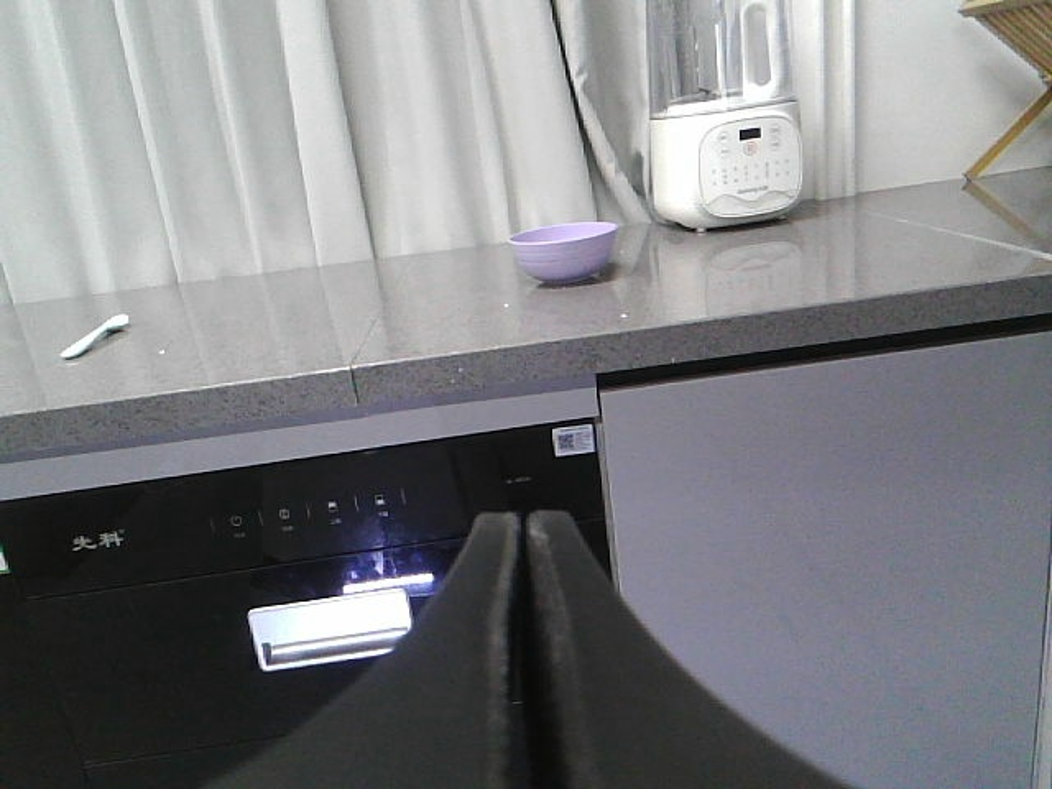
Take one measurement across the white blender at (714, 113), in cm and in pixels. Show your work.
Physical span: about 21.3 cm
Edge pixels: (651, 115), (797, 112)
Span in the image = sqrt((797 - 651)^2 + (115 - 112)^2) = 146 px
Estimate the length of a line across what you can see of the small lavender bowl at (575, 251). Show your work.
Physical span: about 11.2 cm
Edge pixels: (518, 261), (612, 245)
Span in the image = sqrt((612 - 518)^2 + (261 - 245)^2) = 95 px
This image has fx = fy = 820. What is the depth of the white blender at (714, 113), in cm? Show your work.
Distance from the camera = focal length * physical span / span in the image = 820 * 21.3 / 146 = 119.6 cm
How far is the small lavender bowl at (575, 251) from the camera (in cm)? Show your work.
Distance from the camera = focal length * physical span / span in the image = 820 * 11.2 / 95 = 96.7 cm
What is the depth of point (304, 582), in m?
0.85
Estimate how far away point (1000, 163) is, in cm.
136.4
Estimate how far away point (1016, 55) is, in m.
1.27
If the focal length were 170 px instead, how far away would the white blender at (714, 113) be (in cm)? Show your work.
Distance from the camera = focal length * physical span / span in the image = 170 * 21.3 / 146 = 24.8 cm
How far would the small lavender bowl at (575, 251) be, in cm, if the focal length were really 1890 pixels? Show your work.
Distance from the camera = focal length * physical span / span in the image = 1890 * 11.2 / 95 = 222.8 cm
